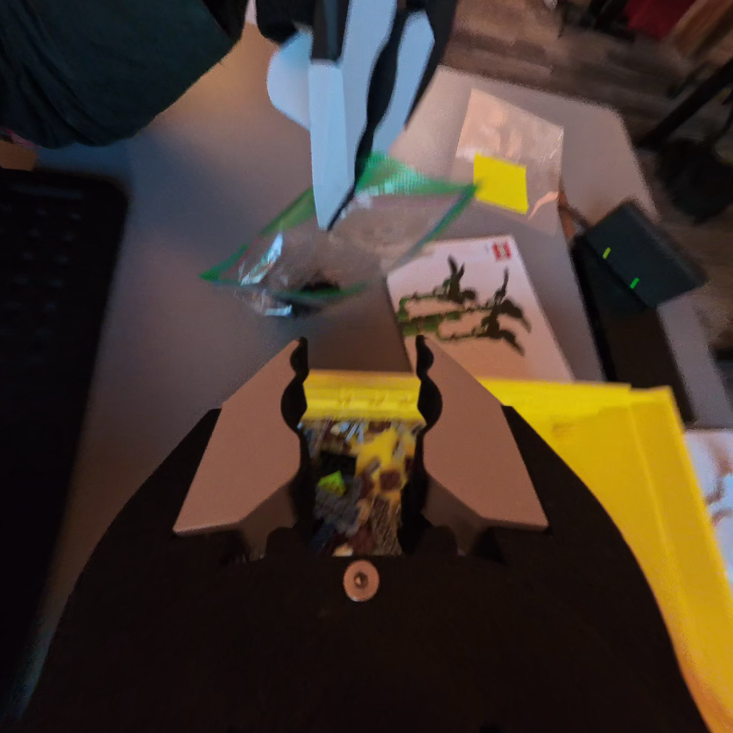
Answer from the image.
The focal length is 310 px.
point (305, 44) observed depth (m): 0.137
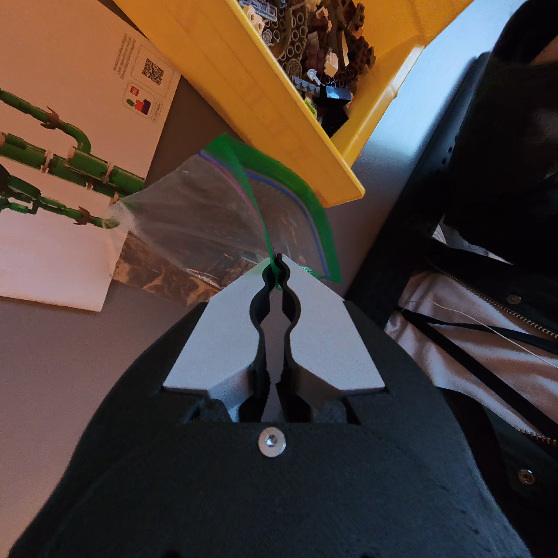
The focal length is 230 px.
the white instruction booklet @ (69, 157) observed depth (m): 0.155
